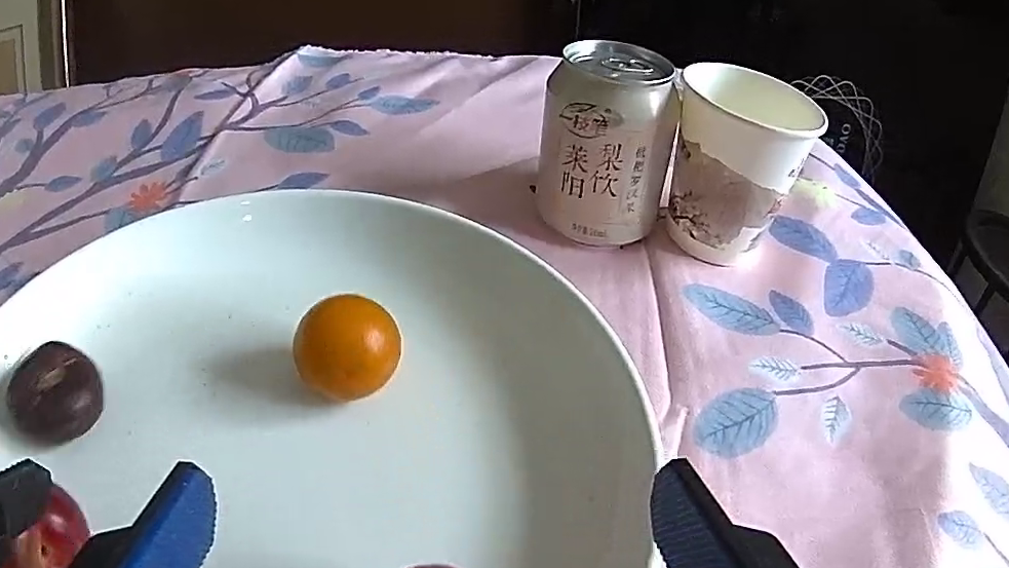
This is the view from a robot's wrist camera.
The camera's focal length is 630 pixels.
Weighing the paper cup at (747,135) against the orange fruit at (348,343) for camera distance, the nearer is the orange fruit.
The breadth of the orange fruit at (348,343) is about 1.4 inches.
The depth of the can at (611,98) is 10.2 inches.
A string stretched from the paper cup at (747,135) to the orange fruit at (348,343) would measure 7.4 inches.
